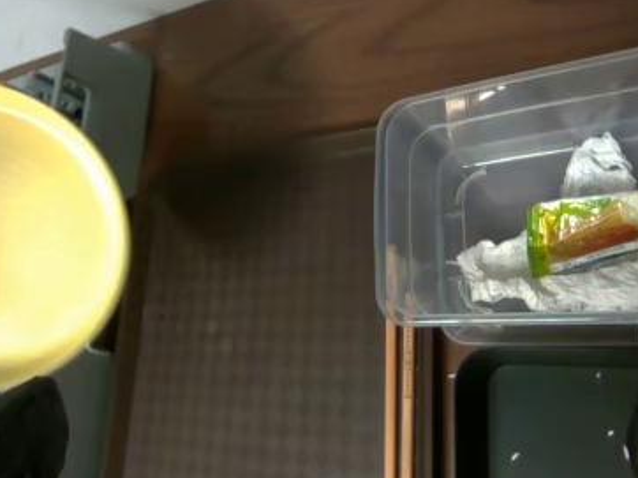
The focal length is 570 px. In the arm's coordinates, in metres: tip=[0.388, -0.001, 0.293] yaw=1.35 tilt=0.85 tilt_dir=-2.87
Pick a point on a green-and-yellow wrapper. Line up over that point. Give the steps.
Green-and-yellow wrapper: pixel (586, 230)
Spot straight below the gripper: (576, 404)
Offset right in the picture ≈ 0.020 m
Offset up in the picture ≈ 0.097 m
Picture right, in the arm's axes = (cos(yaw), sin(yaw)) = (cos(1.35), sin(1.35)) = (0.219, 0.976)
Picture up, in the arm's axes = (-sin(yaw), cos(yaw)) = (-0.976, 0.219)
Move = offset right × picture right + offset up × picture up = 0.020 × (0.219, 0.976) + 0.097 × (-0.976, 0.219) = (-0.090, 0.041) m
Target = tip + move = (0.388, -0.001) + (-0.090, 0.041) = (0.298, 0.040) m
Length of the move = √((-0.090)² + 0.041²) = 0.099 m
Lined up already (within 0.02 m)? 0.099 ≥ 0.02, so no
